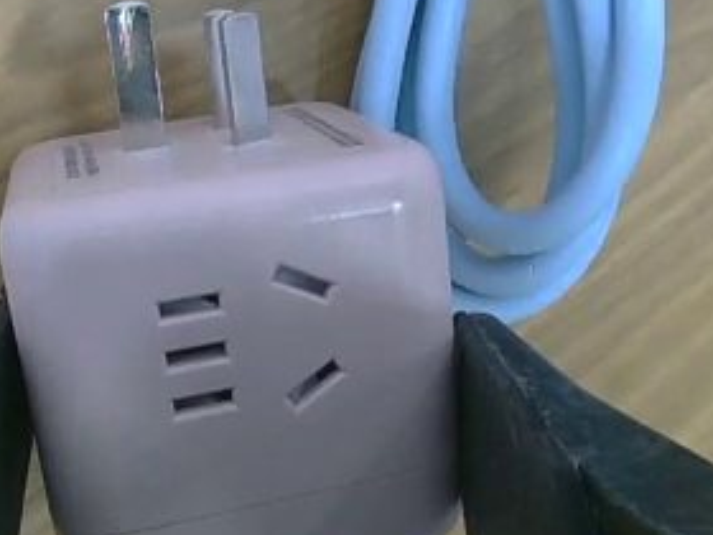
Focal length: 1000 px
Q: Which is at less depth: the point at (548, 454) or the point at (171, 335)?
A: the point at (548, 454)
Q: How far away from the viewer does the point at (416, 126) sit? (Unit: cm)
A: about 17.7 centimetres
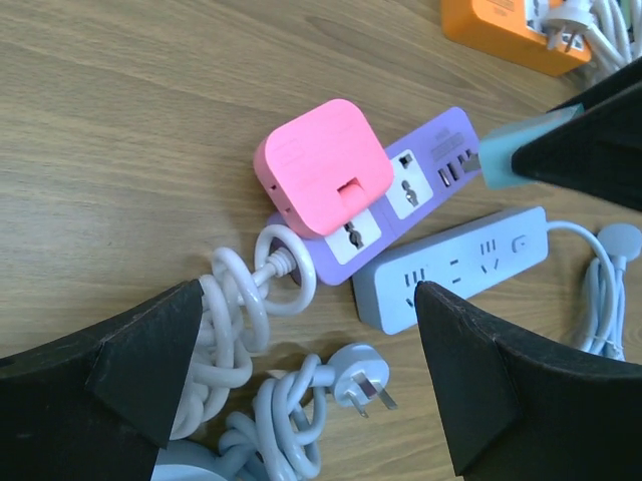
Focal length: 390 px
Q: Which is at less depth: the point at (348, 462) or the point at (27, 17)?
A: the point at (27, 17)
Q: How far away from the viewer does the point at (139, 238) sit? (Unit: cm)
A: about 19.2 centimetres
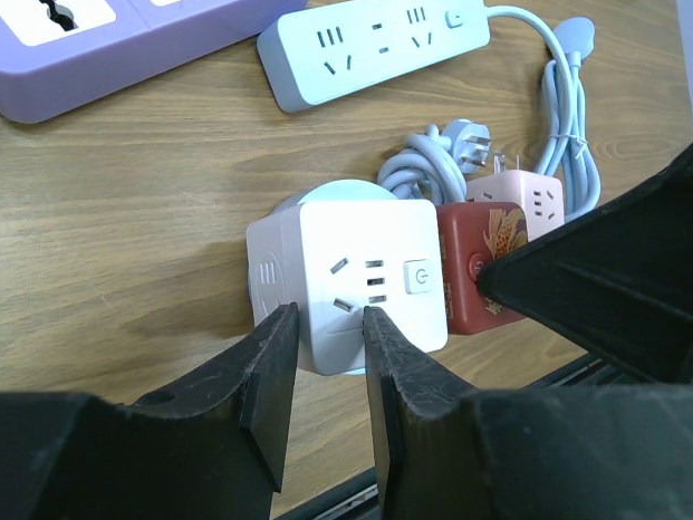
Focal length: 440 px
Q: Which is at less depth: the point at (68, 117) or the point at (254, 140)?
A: the point at (68, 117)
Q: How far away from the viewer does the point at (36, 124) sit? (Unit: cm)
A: about 17.5 centimetres
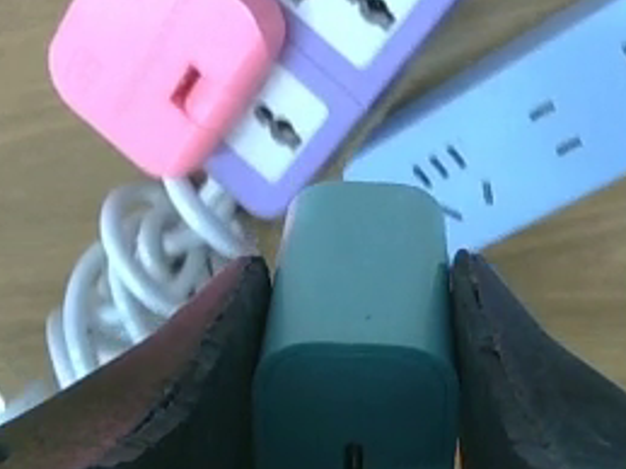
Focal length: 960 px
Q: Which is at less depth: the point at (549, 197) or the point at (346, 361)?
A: the point at (346, 361)
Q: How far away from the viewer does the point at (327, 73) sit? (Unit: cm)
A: about 26.9 centimetres
